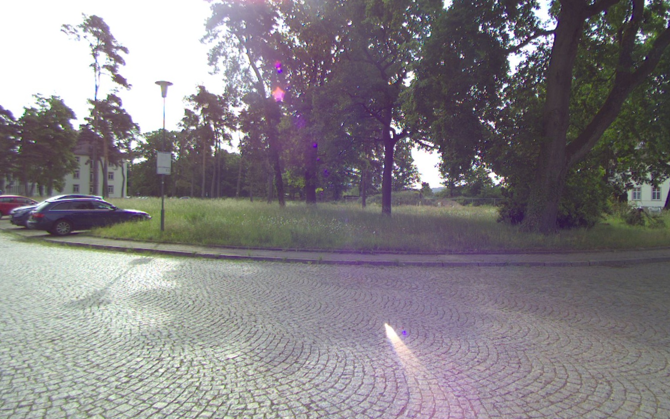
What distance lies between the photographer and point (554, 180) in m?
16.8

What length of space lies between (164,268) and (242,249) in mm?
3443

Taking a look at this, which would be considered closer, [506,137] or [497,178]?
[506,137]

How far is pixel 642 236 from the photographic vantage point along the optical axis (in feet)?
51.9

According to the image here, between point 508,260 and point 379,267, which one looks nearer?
point 379,267

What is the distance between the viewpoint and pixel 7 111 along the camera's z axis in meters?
62.0

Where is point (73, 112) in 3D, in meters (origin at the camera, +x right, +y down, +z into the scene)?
(-47.63, -16.92, 78.30)

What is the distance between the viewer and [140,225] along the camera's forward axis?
15929 mm

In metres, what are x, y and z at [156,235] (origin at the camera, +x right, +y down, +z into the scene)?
(-5.95, 0.84, 14.49)

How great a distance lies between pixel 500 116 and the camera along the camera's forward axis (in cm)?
1905

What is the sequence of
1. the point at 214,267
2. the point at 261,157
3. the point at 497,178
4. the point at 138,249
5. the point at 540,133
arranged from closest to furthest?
the point at 214,267, the point at 138,249, the point at 540,133, the point at 497,178, the point at 261,157

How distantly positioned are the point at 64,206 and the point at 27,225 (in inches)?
186

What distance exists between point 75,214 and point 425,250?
14.1 meters

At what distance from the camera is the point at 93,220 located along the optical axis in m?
17.9

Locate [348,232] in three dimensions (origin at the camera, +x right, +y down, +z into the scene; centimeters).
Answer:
(41, 68, 1353)

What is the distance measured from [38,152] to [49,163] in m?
14.3

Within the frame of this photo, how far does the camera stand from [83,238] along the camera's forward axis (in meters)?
14.2

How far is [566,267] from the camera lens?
1039 cm

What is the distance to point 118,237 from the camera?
1464cm

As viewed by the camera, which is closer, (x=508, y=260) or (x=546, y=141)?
(x=508, y=260)

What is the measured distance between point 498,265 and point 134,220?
13.1 meters

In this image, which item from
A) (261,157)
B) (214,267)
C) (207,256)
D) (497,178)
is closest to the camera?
(214,267)

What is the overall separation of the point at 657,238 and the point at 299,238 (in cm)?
1336
